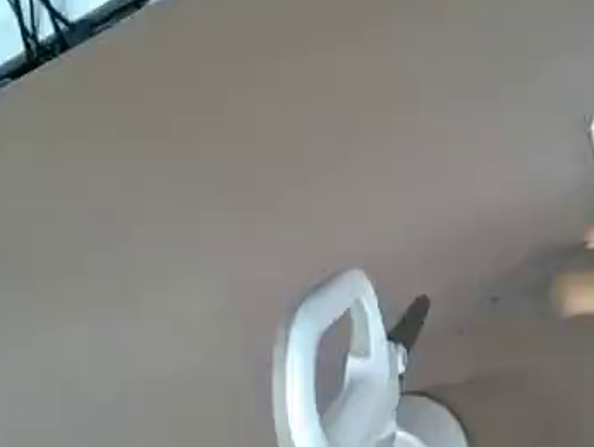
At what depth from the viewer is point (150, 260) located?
2.022 ft

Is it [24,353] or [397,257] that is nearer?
[397,257]

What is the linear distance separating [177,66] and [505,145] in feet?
0.94

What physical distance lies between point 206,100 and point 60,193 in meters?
0.18

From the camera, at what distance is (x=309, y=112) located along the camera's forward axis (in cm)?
53.7

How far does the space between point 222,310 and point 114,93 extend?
216 mm

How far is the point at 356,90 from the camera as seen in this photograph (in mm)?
519

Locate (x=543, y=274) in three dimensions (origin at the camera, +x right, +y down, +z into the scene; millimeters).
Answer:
(177, 36, 460)

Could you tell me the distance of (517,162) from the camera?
46.5 cm

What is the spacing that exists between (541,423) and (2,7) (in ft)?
2.04

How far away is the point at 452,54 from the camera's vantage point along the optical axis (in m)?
0.48

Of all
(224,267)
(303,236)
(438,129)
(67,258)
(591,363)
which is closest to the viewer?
(591,363)

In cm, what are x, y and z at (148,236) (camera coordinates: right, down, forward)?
(-13.2, 1.3, 61.6)

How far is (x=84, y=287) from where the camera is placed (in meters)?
0.65

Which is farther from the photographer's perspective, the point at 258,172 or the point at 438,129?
the point at 258,172

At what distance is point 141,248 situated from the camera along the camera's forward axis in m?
0.62

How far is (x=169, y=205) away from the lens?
1.981 ft

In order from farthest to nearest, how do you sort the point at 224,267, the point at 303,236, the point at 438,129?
the point at 224,267
the point at 303,236
the point at 438,129

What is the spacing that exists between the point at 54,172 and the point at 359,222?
313 mm

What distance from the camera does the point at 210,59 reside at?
1.889 feet

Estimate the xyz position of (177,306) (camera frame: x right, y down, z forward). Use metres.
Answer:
(-0.106, 0.075, 0.606)

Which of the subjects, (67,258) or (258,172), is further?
(67,258)

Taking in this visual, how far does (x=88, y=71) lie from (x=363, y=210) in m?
0.29
